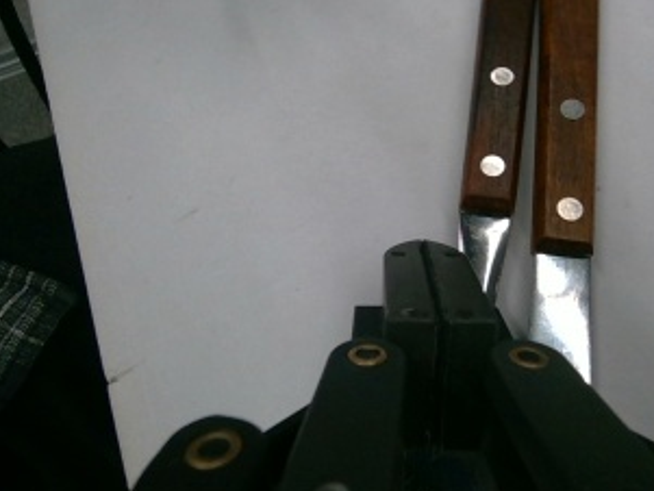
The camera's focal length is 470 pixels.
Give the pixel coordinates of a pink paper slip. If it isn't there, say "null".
null
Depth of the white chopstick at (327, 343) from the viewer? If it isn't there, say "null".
null
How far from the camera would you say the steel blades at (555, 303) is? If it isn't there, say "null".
0.100 meters
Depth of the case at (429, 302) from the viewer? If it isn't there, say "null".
null
